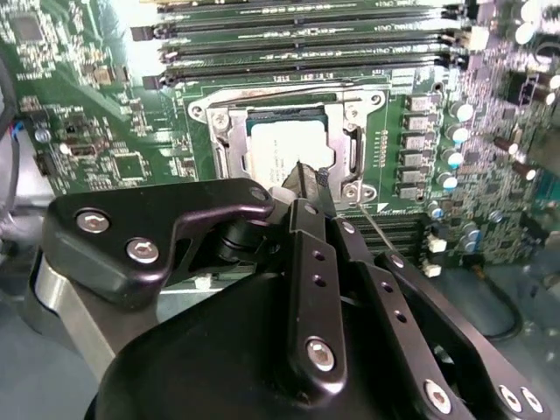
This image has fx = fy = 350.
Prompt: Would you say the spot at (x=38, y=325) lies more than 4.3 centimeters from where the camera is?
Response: Yes

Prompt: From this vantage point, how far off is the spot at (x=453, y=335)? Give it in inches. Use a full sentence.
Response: From the lens, the spot at (x=453, y=335) is about 3.8 inches away.

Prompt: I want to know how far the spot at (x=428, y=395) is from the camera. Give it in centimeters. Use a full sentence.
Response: The z-distance from the camera to the spot at (x=428, y=395) is 6.4 centimeters.

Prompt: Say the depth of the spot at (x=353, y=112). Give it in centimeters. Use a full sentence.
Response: The estimated depth of the spot at (x=353, y=112) from the camera is 17.9 centimeters.

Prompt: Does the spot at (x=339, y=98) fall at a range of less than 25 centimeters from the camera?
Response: Yes

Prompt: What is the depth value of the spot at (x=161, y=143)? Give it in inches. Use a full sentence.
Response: From the lens, the spot at (x=161, y=143) is about 7.6 inches away.

